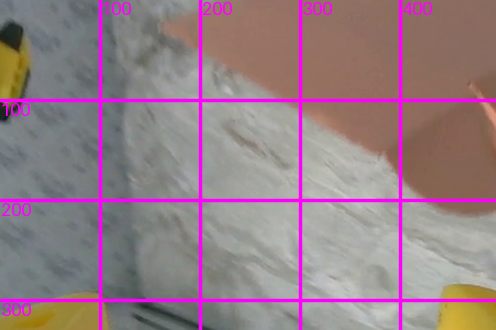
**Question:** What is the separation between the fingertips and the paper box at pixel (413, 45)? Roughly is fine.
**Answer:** 5 inches

